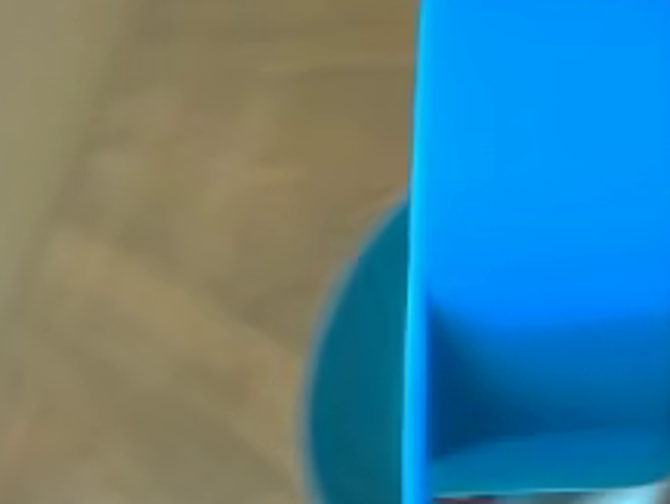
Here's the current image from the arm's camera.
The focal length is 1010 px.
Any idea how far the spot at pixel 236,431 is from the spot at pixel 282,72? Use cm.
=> 30.8 cm
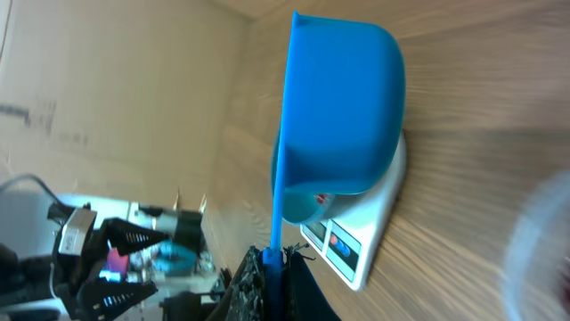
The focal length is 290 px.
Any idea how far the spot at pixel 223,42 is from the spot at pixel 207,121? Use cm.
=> 29.5 cm
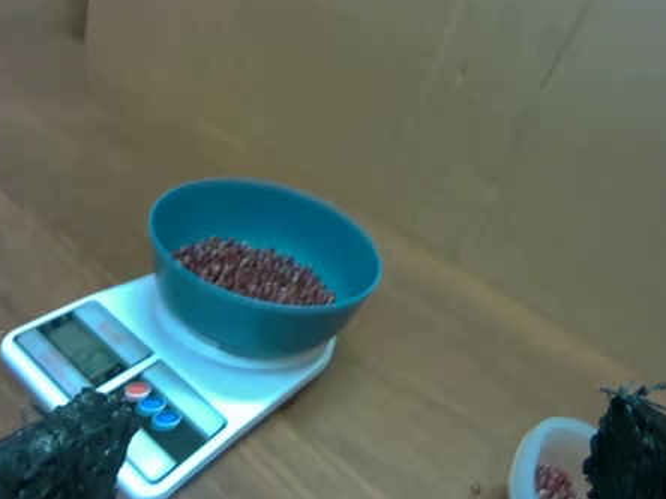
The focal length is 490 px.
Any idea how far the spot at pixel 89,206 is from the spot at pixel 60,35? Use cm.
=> 65.2 cm
